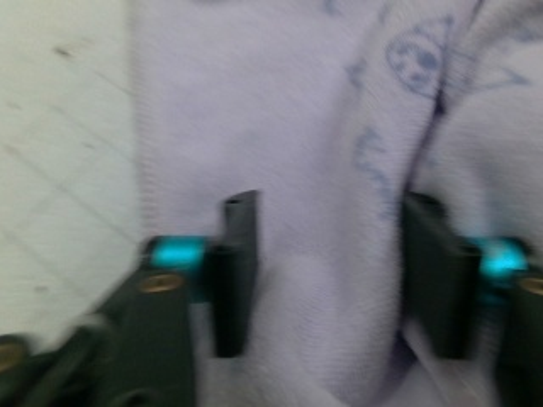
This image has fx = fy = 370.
Checking the cloth near (306, 128) against the spot at (292, 256), the farther from the camera turns out to be the cloth near (306, 128).
Relative to the camera, the spot at (143, 200) sits at a depth of 10.8 cm.
Measured from the camera, the spot at (184, 209) is 9.9 cm away.
